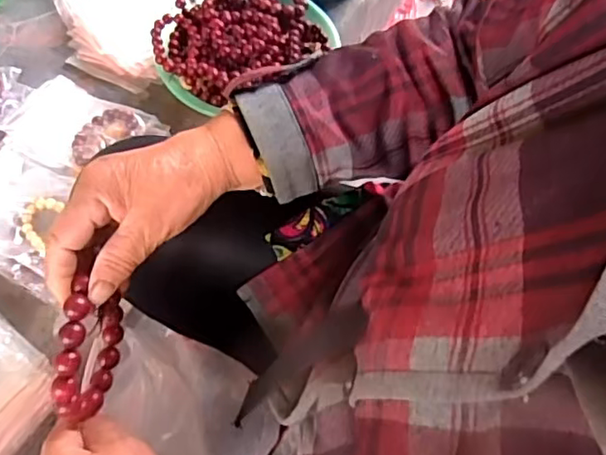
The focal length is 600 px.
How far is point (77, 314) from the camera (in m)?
0.355
